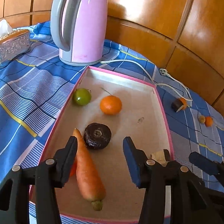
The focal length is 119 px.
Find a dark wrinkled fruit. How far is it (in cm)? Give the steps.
Position in the image: (97, 136)
Edges: (83, 133), (110, 140)
Span in pixels = sqrt((110 - 83)^2 + (140 - 133)^2) = 28 px
Actual span: about 4.0 cm
Distance = focal length * actual span / span in pixels = 119 * 4.0 / 28 = 17.0 cm
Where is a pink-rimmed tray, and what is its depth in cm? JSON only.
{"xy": [162, 108], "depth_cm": 23.2}
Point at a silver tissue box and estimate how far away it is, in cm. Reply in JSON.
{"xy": [7, 47], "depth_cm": 26.1}
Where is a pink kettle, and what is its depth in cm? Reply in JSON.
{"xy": [81, 25], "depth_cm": 24.2}
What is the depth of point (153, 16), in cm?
32.0
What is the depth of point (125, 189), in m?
0.133
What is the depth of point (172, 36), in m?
0.345
